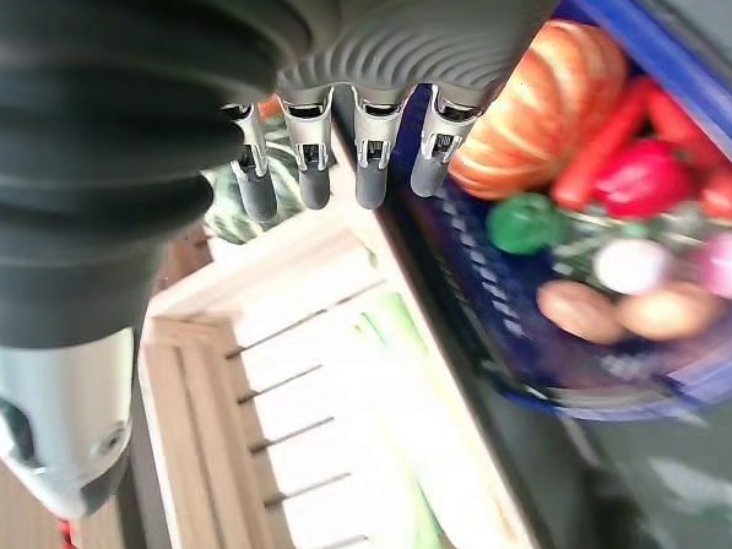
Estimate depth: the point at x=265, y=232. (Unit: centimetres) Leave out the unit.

49.3

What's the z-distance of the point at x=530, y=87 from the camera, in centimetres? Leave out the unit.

42.1

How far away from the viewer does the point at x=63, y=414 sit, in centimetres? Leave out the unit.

5.8

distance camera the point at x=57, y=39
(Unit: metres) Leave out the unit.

0.038

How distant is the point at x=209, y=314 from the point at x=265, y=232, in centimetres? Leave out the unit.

21.0

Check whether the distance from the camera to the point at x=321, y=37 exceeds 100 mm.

No

